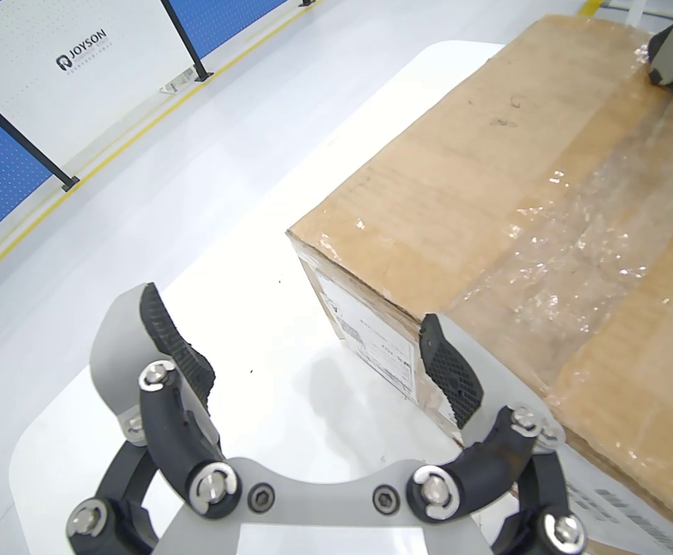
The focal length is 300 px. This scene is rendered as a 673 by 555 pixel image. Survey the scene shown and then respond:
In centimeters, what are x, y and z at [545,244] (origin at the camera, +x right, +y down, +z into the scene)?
(8.8, -1.4, 12.7)

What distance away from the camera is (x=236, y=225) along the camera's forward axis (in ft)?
1.385

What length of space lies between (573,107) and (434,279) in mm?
145

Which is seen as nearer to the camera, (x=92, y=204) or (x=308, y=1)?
(x=92, y=204)

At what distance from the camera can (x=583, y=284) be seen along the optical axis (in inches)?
4.41

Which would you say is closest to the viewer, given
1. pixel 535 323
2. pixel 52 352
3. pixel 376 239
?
pixel 535 323

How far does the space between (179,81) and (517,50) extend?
2.994m

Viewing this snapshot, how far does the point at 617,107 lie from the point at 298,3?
3.792m

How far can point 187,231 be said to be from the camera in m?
1.460

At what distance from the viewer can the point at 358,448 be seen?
24.1cm

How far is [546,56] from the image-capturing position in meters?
0.205

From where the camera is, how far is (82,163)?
208.0 centimetres

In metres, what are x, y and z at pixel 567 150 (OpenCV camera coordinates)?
(0.120, -0.066, 0.157)

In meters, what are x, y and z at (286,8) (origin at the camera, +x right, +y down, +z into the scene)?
(-0.473, -2.587, 2.813)

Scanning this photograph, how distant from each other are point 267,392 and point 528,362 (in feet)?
0.791

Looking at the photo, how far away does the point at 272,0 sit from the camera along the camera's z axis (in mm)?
2630

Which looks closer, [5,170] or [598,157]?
[598,157]

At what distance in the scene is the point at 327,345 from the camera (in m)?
0.297

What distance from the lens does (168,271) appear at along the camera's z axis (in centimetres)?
133.7

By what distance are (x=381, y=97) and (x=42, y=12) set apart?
248.9 centimetres

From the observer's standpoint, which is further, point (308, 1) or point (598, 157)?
point (308, 1)

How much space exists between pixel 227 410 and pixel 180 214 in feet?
5.053

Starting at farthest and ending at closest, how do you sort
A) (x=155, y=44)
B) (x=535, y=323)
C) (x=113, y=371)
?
(x=155, y=44) > (x=535, y=323) > (x=113, y=371)
